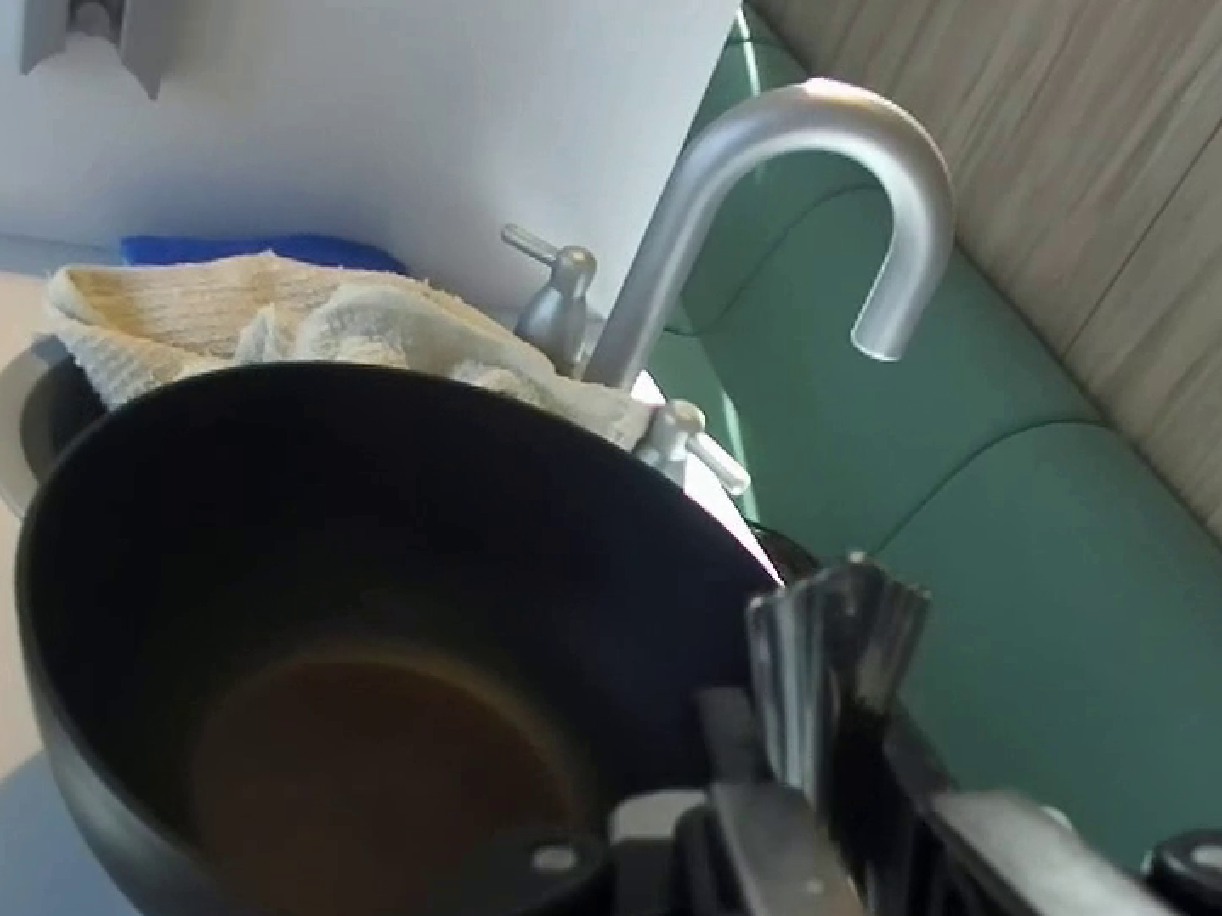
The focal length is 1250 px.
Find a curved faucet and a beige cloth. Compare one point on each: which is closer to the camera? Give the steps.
Curved faucet: at (830, 116), depth ~ 38.2 cm
Beige cloth: at (157, 325), depth ~ 42.5 cm
Depths: 38.2 < 42.5
Closer to the camera: curved faucet
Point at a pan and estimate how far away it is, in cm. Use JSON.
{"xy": [384, 600], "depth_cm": 31.5}
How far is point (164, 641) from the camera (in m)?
0.271
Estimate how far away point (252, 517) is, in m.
0.292
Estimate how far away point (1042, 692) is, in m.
1.551
